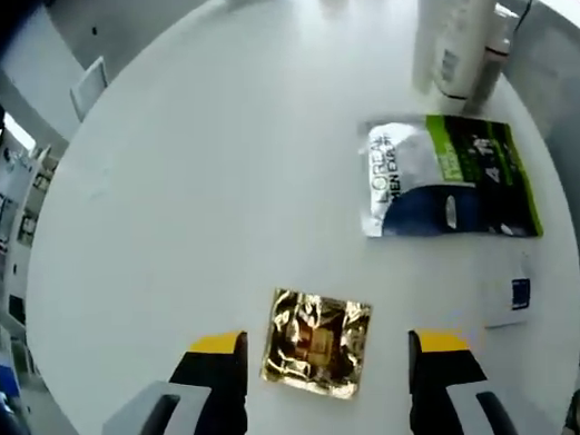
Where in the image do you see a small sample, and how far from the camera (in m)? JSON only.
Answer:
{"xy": [507, 302], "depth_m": 0.101}

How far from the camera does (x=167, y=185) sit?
0.731 ft

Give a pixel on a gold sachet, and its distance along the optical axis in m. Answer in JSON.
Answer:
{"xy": [317, 342], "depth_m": 0.131}

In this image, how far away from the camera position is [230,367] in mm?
74

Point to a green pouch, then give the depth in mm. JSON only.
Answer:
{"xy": [450, 176], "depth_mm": 144}

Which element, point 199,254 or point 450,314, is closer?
point 450,314

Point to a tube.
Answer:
[455,26]

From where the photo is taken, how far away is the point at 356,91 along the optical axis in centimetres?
20.8

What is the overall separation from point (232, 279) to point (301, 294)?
5.2cm

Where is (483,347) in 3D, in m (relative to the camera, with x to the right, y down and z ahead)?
(0.124, 0.084, 0.096)

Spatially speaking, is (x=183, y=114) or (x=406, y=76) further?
(x=183, y=114)

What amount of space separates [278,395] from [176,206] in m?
0.18

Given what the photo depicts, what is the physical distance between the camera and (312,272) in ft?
0.49

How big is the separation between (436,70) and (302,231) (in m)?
0.17

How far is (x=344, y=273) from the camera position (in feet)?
0.47

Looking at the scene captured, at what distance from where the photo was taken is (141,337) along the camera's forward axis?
16.4cm

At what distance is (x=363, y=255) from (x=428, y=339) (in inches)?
2.88

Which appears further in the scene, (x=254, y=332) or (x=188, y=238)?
(x=188, y=238)

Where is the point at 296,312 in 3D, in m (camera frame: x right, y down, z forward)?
(0.003, 0.060, 0.142)

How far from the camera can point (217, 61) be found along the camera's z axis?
1.066 feet

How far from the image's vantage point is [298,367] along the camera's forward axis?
0.417 ft
